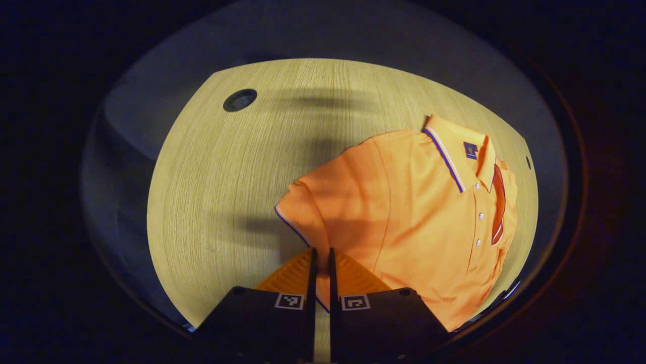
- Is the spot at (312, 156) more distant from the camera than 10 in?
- no
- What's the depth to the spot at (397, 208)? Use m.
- about 0.152 m
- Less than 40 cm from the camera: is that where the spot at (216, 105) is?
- yes
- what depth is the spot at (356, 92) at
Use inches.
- about 7.9 in
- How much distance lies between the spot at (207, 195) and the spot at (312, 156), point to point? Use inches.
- about 5.6 in
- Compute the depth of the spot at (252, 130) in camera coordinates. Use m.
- about 0.184 m
